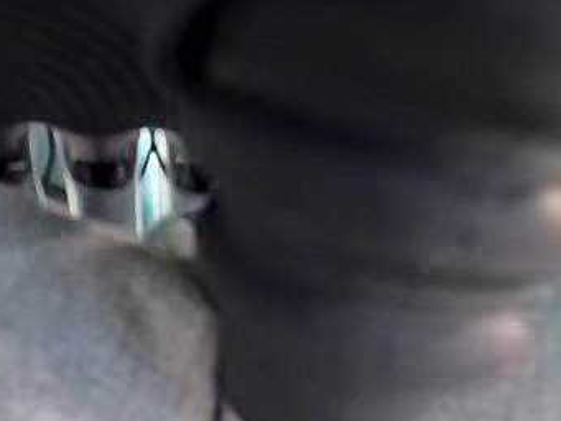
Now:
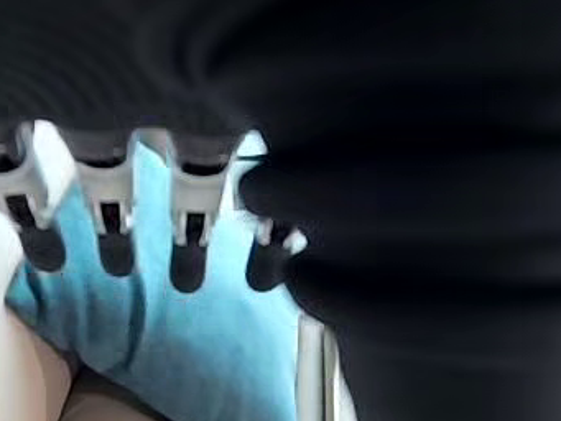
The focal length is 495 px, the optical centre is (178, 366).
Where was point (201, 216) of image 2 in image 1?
moved
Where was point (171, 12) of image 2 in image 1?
on the gripper
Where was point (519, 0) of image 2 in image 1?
on the gripper
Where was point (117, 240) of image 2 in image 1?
moved
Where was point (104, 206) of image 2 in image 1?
moved
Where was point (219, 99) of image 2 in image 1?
on the gripper
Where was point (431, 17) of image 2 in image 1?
on the gripper
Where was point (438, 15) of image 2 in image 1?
on the gripper
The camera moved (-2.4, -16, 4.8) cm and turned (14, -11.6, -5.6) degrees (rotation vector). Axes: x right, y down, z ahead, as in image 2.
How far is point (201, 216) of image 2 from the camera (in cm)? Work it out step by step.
In image 1: it moved, so can't triangulate
Estimated depth ≈ 17.7 cm
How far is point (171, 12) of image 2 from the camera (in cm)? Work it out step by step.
In image 1: it moves with the camera, so can't triangulate
Estimated depth ≈ 5.6 cm
